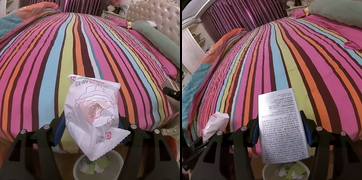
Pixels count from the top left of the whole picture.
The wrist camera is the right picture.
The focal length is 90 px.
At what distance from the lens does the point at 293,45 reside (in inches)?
11.90

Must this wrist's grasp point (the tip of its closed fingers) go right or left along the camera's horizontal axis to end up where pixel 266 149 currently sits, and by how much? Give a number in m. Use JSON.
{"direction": "left", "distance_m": 0.024}

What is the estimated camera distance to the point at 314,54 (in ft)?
0.747

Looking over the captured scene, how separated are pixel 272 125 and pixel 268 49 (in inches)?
14.27

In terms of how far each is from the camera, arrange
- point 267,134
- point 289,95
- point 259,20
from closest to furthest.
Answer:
point 267,134, point 289,95, point 259,20

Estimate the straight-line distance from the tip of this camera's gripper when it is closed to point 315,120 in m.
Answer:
0.065

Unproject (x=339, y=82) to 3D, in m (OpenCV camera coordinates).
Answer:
(0.150, -0.018, 0.145)

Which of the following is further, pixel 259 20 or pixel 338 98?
pixel 259 20

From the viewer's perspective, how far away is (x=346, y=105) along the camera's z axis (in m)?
0.115

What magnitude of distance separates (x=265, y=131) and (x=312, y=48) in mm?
290

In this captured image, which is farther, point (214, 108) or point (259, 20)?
point (259, 20)

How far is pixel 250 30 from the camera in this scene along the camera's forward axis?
2.177 m

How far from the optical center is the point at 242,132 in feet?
0.236

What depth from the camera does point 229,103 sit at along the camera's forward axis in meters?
0.267

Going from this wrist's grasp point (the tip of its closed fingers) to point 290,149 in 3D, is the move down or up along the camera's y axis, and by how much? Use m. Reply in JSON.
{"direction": "down", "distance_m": 0.025}

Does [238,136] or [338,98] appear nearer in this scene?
[238,136]

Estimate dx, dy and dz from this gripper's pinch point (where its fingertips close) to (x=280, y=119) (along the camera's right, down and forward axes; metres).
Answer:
(-0.007, -0.004, -0.034)

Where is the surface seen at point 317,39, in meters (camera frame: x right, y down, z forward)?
(0.183, -0.215, 0.271)

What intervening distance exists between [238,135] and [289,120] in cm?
5.7

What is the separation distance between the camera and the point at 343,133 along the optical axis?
52 millimetres

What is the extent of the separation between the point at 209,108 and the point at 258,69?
0.311 metres

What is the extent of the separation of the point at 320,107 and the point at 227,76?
43.3cm

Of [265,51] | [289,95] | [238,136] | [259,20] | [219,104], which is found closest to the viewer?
[238,136]

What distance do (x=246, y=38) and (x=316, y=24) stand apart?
725mm

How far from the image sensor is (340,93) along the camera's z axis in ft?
0.436

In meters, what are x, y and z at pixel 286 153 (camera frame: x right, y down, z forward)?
(0.013, 0.066, 0.069)

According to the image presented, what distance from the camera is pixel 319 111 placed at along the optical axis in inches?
5.43
